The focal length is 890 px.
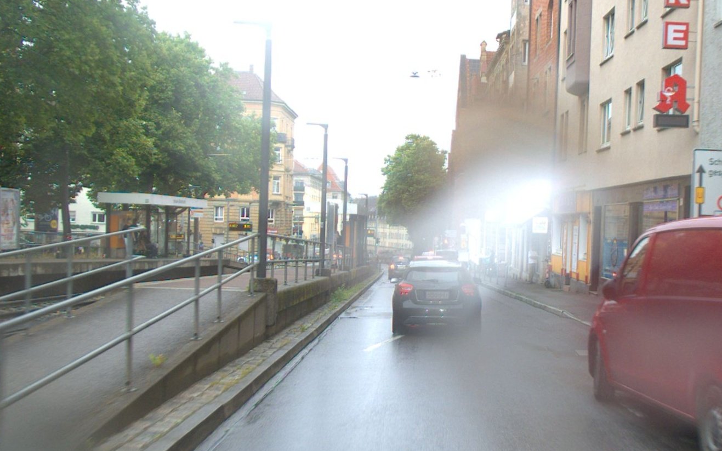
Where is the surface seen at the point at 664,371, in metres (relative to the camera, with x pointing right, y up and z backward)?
(2.58, -1.19, -7.36)

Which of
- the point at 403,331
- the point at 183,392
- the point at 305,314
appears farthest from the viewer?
the point at 305,314

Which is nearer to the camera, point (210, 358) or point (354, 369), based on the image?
point (210, 358)

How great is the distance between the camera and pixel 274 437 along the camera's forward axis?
23.6 ft

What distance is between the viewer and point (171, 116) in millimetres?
63156

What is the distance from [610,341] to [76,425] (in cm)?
543

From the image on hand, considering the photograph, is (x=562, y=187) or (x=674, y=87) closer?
(x=674, y=87)

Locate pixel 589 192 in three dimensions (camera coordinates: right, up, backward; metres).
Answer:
(8.38, 1.17, -32.06)

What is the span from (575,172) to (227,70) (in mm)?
44722

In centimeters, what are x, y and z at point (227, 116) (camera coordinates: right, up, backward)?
(-1007, 784, -6840)

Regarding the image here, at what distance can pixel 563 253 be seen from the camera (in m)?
36.7

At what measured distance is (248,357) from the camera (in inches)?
459

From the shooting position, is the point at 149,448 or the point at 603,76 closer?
the point at 149,448

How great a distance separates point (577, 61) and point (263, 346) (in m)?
23.0

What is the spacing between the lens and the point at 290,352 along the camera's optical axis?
1255cm

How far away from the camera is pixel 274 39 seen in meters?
14.2

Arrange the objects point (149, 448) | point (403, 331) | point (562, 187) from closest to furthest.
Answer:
point (149, 448) < point (403, 331) < point (562, 187)

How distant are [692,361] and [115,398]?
452cm

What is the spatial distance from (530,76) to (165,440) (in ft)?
149

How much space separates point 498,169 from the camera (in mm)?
64968

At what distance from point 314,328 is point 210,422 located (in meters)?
8.94

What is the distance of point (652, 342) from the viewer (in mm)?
7679

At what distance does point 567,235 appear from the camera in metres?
35.7
